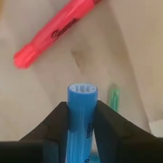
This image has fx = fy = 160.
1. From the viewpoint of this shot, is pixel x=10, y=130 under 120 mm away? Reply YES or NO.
NO.
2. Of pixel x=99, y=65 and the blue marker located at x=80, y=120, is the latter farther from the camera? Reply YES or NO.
NO.
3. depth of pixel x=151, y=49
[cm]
16.2 cm.
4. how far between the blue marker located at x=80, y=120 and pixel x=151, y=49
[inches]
4.3 in.
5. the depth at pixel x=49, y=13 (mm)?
148 mm.
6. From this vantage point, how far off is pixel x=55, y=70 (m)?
0.169 m.
